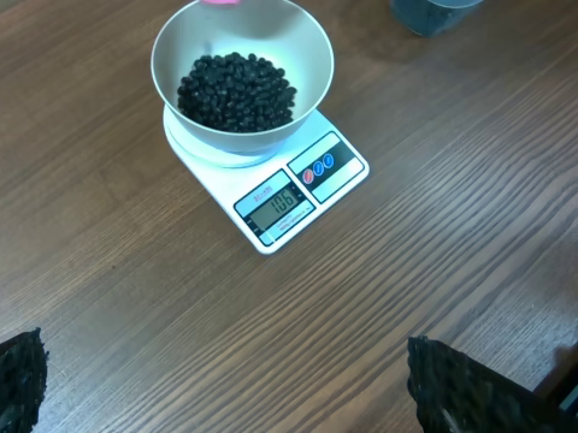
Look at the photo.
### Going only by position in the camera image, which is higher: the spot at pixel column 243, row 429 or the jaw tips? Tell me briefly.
In the camera image, the jaw tips appear higher than the spot at pixel column 243, row 429.

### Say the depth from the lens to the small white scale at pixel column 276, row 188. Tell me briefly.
Somewhere near 0.400 m.

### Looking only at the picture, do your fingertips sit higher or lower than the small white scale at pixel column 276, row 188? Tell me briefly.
In the picture, the fingertips appear lower than the small white scale at pixel column 276, row 188.

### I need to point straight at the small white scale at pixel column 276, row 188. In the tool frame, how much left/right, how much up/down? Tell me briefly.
Go 0.041 m to the right and 0.077 m down.

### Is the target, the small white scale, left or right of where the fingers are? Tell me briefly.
Right, that's it.

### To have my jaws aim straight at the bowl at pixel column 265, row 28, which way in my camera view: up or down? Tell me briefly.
In the picture, up.

